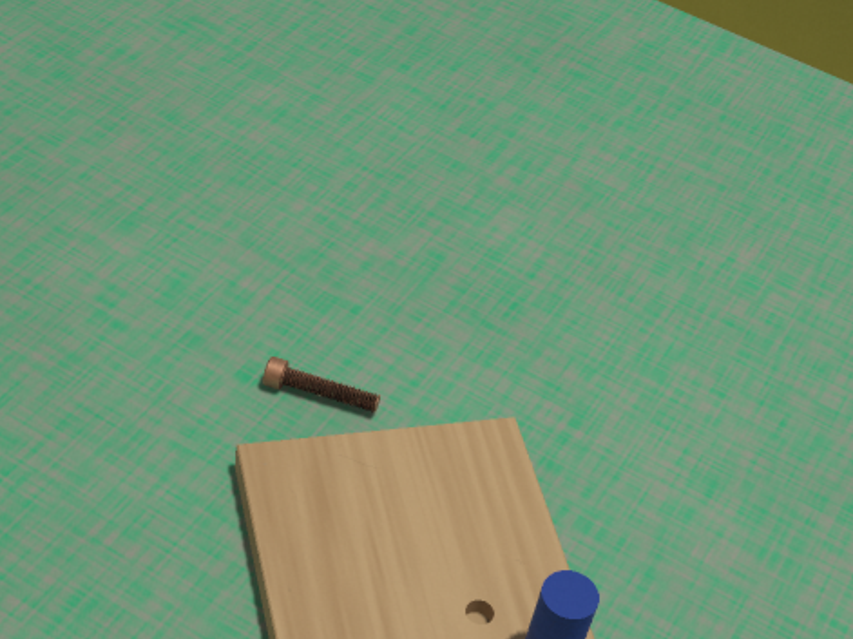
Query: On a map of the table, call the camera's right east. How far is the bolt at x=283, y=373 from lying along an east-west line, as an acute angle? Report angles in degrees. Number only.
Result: 16
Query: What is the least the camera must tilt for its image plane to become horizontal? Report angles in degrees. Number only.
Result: 45
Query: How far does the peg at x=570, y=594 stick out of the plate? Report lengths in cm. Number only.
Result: 3
